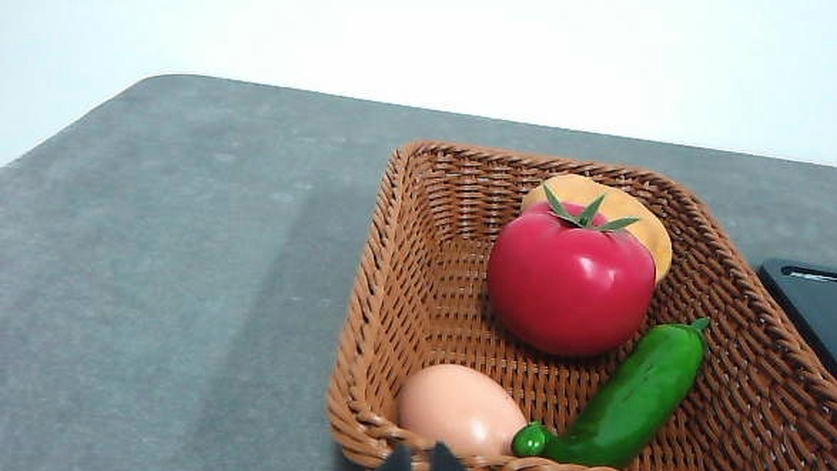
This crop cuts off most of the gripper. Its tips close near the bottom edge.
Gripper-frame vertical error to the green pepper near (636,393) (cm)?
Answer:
6.0 centimetres down
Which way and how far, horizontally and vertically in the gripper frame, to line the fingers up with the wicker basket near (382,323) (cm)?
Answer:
1.7 centimetres to the left, 2.6 centimetres down
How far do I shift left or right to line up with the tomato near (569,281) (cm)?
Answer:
6.8 centimetres to the right
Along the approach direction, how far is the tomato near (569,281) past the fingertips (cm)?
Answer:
18.1 centimetres
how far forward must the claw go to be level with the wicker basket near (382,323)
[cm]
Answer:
13.8 centimetres
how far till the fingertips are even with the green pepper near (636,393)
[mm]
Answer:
142 millimetres
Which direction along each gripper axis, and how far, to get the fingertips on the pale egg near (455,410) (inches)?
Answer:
0.5 inches to the right, 2.0 inches down, 4.3 inches forward
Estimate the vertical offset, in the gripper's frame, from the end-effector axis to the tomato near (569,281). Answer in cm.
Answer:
2.3 centimetres down
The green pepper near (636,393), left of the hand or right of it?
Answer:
right
